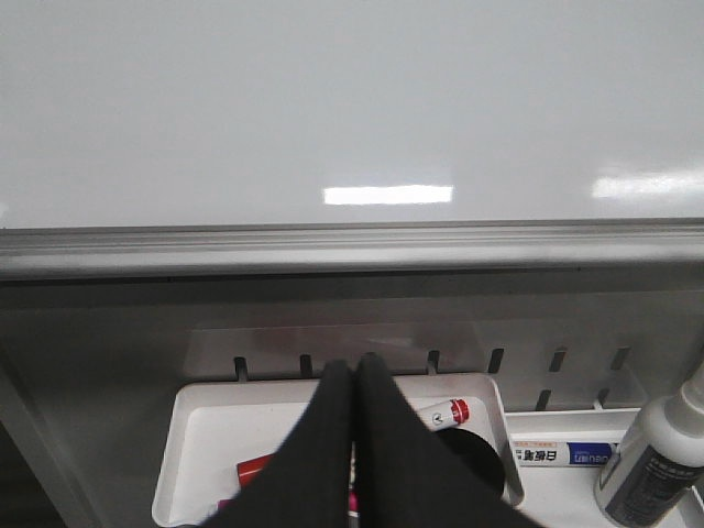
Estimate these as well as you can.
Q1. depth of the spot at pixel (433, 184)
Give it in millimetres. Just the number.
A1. 232

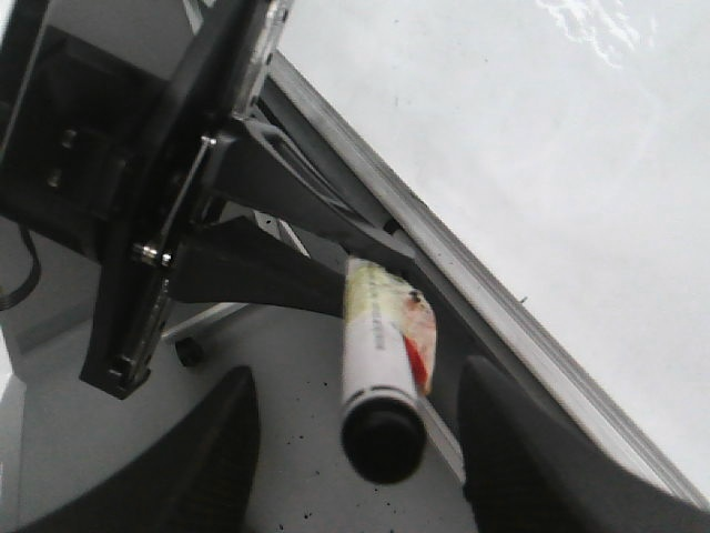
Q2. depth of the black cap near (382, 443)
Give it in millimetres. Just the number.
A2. 92

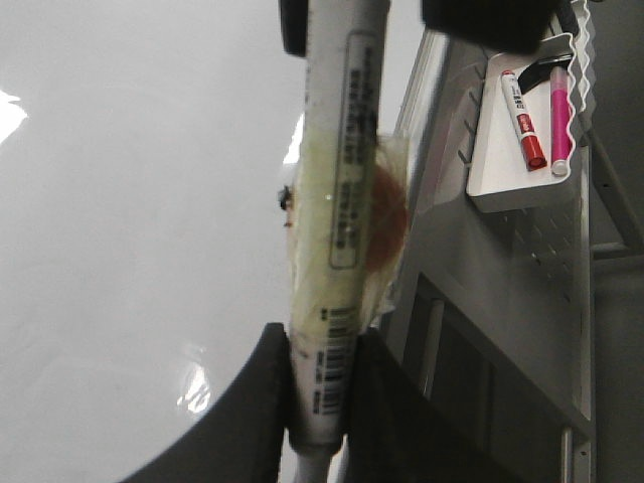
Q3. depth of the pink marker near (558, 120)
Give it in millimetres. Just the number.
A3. 453

